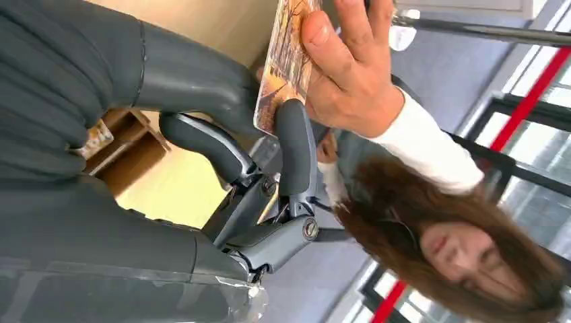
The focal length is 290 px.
Q1. How far off is the spot at column 504, row 104 from whoever took this picture? A rough figure will do.
A1. 2.9 metres

Q2. From the camera's point of view, which is nearer: the spot at column 146, row 161 or the spot at column 532, row 122?
A2. The spot at column 146, row 161

Q3. What depth does the camera see the spot at column 533, row 197 at? A rough figure will do.
A3. 2.5 metres

Q4. Between the spot at column 146, row 161 and the spot at column 489, row 114, what's the distance? A rough figure will do.
A4. 3.5 metres

Q5. Could you work out the distance between the spot at column 330, row 282 and the spot at column 504, row 104? A rough figure will do.
A5. 2.5 metres

